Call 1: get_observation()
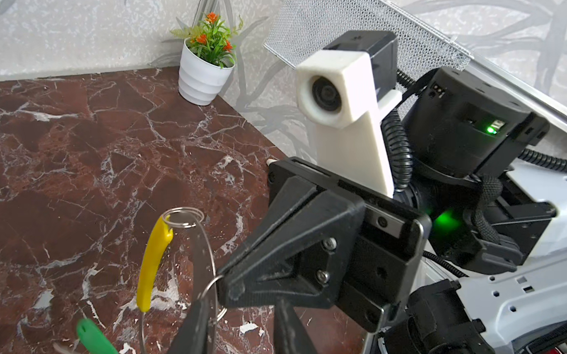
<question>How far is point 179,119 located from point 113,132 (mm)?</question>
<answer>Measured point to point, point 179,119 and point 113,132 are 156 mm apart.</answer>
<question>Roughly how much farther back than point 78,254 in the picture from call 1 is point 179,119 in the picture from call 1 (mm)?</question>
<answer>The additional distance from the camera to point 179,119 in the picture from call 1, beyond point 78,254 in the picture from call 1, is 278 mm.</answer>
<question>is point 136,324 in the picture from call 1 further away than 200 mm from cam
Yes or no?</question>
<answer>Yes.</answer>
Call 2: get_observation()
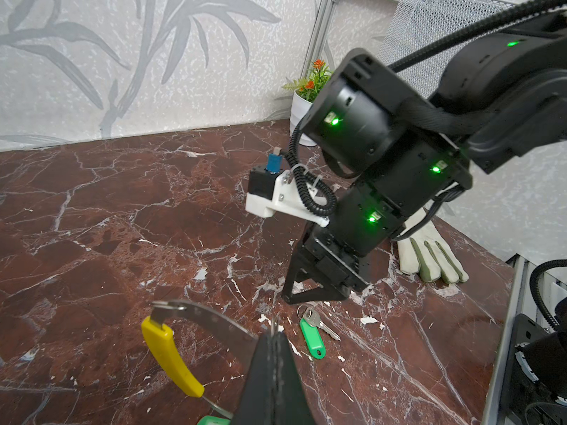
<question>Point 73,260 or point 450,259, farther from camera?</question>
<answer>From the camera's viewpoint, the farther of point 73,260 and point 450,259 is point 450,259.</answer>
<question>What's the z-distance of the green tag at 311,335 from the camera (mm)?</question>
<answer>From where the picture was taken, the green tag at 311,335 is about 305 mm away.</answer>
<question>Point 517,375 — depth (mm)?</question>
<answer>The estimated depth of point 517,375 from the camera is 342 mm.</answer>
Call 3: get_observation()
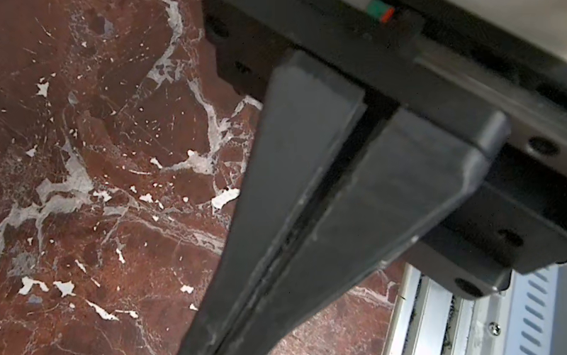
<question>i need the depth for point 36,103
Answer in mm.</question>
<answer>Along the camera's viewing axis, point 36,103 is 324 mm out.</answer>
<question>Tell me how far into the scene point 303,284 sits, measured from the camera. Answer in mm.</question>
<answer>In camera coordinates, point 303,284 has a depth of 101 mm.</answer>
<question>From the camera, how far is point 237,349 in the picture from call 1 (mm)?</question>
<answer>Point 237,349 in the picture from call 1 sits 359 mm from the camera.</answer>
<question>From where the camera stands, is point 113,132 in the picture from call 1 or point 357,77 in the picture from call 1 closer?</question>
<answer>In the depth comparison of point 113,132 in the picture from call 1 and point 357,77 in the picture from call 1, the closer one is point 357,77 in the picture from call 1.</answer>
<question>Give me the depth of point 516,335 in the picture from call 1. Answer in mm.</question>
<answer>Looking through the camera, point 516,335 in the picture from call 1 is about 371 mm away.</answer>
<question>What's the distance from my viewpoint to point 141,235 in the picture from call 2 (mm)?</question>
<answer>From where the picture was taken, point 141,235 in the picture from call 2 is about 340 mm away.</answer>
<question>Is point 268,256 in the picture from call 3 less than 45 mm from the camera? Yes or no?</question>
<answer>No.</answer>
